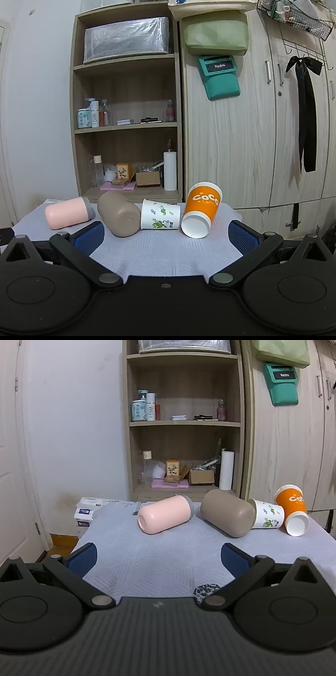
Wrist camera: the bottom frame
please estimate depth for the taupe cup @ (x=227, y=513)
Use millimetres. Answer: 367mm
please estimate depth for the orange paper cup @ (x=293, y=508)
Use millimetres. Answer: 373mm
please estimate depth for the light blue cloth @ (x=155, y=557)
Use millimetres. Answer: 325mm
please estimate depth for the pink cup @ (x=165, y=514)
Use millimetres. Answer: 386mm
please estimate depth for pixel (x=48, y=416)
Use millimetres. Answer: 1025mm
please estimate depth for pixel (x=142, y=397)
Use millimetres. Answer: 752mm
